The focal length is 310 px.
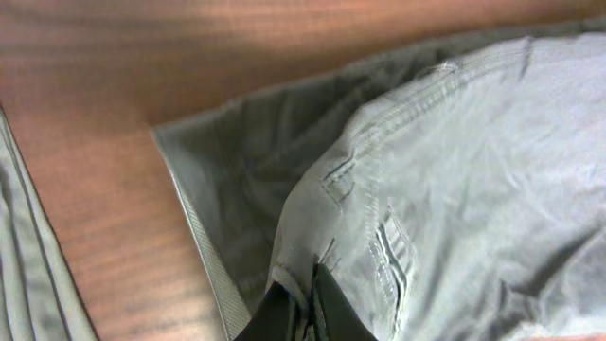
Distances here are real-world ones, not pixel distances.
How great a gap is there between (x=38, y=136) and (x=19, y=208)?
0.046m

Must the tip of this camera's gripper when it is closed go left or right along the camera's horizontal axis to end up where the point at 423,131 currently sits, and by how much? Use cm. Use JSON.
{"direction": "right", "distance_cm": 9.8}

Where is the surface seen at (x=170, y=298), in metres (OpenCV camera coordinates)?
(-0.092, 0.087, 0.208)

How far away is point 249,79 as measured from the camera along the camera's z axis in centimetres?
23.3

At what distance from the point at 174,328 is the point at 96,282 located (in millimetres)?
59

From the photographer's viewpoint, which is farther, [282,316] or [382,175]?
[382,175]

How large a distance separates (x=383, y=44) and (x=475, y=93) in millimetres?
93

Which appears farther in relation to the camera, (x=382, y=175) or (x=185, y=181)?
(x=382, y=175)

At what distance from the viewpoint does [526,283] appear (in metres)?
0.280

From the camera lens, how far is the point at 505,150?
0.281 meters

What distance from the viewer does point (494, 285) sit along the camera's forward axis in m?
0.270

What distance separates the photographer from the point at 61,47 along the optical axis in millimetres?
196

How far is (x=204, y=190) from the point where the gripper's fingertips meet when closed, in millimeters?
140

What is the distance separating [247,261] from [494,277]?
219mm

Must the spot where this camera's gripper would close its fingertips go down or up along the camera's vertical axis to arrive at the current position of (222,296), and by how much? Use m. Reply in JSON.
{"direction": "down", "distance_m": 0.054}

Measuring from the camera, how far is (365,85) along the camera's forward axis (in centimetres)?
24.6

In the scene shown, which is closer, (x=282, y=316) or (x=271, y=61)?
(x=282, y=316)

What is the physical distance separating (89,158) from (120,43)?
0.081 m

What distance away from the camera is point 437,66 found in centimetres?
26.2

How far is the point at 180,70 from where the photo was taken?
21.8 centimetres

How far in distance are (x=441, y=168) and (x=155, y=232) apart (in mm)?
229

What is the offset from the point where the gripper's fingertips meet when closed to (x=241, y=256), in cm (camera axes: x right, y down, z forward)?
(-4.4, 2.6, 11.9)

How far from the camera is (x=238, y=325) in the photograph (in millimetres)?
216

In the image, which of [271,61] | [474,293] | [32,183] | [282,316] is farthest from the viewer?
[474,293]

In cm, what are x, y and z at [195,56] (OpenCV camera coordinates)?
(-8.0, -8.3, 22.1)

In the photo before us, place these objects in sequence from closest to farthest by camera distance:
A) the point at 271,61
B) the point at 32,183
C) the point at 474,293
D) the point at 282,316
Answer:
the point at 282,316 < the point at 32,183 < the point at 271,61 < the point at 474,293

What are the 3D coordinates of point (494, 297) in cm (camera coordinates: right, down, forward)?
(16.6, 11.2, 26.9)
